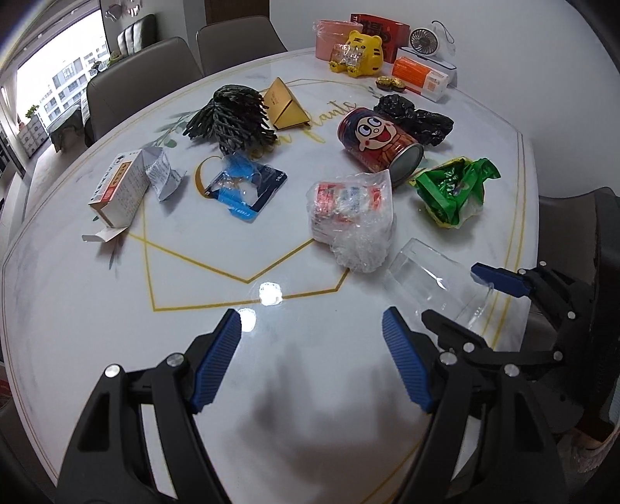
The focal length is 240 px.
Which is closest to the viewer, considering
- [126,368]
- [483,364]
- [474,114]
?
[483,364]

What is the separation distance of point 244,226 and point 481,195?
23.6cm

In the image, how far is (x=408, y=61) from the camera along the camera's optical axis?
0.389 meters

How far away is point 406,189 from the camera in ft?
0.853

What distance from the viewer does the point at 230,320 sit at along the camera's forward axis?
0.104 m

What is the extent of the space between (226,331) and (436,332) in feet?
0.413

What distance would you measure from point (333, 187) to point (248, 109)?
14.6 centimetres

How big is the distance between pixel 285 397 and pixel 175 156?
0.321 metres

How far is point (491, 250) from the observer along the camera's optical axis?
0.737ft

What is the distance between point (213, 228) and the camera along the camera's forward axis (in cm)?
22.1

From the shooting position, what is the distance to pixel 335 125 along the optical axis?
0.319m

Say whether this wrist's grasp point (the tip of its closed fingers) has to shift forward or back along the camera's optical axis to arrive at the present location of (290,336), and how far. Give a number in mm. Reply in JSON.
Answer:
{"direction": "forward", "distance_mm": 46}

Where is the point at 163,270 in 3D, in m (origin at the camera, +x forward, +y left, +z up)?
(0.196, 0.141, -0.018)

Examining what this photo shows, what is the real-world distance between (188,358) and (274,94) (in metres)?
0.357

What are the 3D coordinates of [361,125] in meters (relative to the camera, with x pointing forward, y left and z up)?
(0.229, -0.055, 0.136)

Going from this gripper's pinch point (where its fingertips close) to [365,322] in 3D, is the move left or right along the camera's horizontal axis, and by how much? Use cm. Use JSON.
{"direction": "right", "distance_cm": 4.4}

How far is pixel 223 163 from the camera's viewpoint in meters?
0.267

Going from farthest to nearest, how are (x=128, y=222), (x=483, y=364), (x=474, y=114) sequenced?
1. (x=474, y=114)
2. (x=128, y=222)
3. (x=483, y=364)

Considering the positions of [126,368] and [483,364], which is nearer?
[483,364]

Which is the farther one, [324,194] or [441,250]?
[441,250]

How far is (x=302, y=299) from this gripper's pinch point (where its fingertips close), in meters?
0.061

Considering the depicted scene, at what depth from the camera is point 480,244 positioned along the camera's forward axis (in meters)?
0.228

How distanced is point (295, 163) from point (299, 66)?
0.415 meters

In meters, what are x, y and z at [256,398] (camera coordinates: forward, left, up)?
(0.151, 0.041, -0.110)

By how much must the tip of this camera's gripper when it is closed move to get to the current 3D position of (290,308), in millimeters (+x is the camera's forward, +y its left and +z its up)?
(57, 16, -11)

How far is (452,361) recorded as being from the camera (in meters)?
0.069

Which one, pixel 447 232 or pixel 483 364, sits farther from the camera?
pixel 447 232
